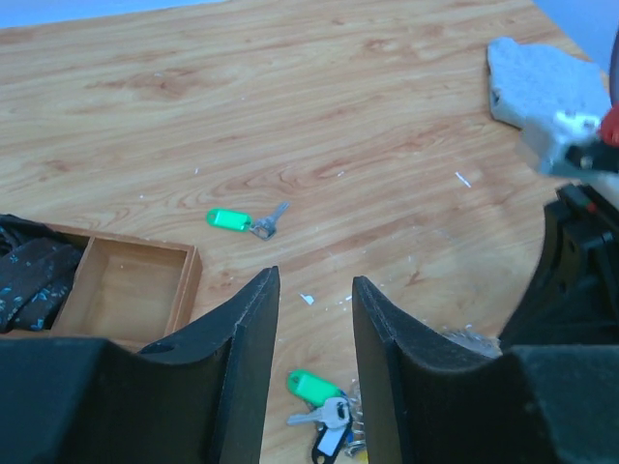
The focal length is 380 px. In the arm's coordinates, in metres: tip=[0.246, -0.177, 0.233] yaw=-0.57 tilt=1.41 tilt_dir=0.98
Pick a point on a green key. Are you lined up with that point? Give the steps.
Green key: at (230, 219)
Going straight down, the gripper lands at: (282, 380)
Error right in the image ~ -0.066 m
Error up in the image ~ 0.155 m
Image right, in the arm's axes = (cos(yaw), sin(yaw)) = (cos(-0.57), sin(-0.57)) = (0.842, -0.540)
Image up, in the arm's axes = (-sin(yaw), cos(yaw)) = (0.540, 0.842)
Move = error right * image right + error up * image up = -0.066 * (0.842, -0.540) + 0.155 * (0.540, 0.842) = (0.028, 0.166) m
Goal = tip + move = (0.246, -0.177) + (0.028, 0.166) = (0.274, -0.011) m
Length of the move = sqrt(0.028**2 + 0.166**2) = 0.168 m
Lined up (within 0.02 m)? 0.168 >= 0.02, so no
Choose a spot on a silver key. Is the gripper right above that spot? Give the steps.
Silver key: at (263, 227)
Going straight down, the gripper lands at: (282, 380)
Error right in the image ~ -0.031 m
Error up in the image ~ 0.151 m
Image right, in the arm's axes = (cos(yaw), sin(yaw)) = (cos(-0.57), sin(-0.57)) = (0.842, -0.540)
Image up, in the arm's axes = (-sin(yaw), cos(yaw)) = (0.540, 0.842)
Move = error right * image right + error up * image up = -0.031 * (0.842, -0.540) + 0.151 * (0.540, 0.842) = (0.055, 0.144) m
Goal = tip + move = (0.246, -0.177) + (0.055, 0.144) = (0.301, -0.033) m
Length of the move = sqrt(0.055**2 + 0.144**2) = 0.154 m
Lined up (within 0.02 m)? 0.154 >= 0.02, so no
